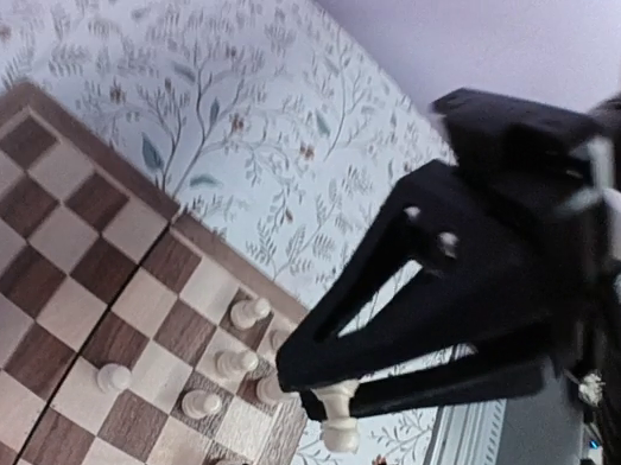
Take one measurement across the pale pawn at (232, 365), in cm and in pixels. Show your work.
Physical span ≈ 2.4 cm
Edge pixels: (216, 365), (257, 365)
Apparent span = 257 - 216 = 41 px
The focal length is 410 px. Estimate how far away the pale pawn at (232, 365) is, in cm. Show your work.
Depth = focal length * physical span / apparent span = 410 * 2.4 / 41 = 24.0 cm
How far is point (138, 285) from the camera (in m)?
0.212
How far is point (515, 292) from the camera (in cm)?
8.9
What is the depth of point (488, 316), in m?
0.094
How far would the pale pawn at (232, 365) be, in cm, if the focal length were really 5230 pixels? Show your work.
Depth = focal length * physical span / apparent span = 5230 * 2.4 / 41 = 306.1 cm
